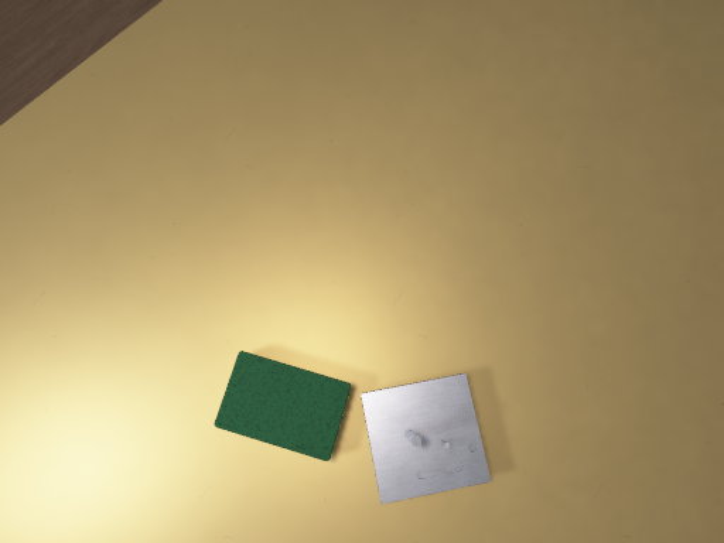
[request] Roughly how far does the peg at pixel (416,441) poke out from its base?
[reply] 2 in
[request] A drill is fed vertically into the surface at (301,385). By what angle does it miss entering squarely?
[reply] 0 deg
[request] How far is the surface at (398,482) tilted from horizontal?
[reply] 0 deg
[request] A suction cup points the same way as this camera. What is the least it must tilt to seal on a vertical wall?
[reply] 77 deg
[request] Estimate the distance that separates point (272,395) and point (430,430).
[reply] 6 in
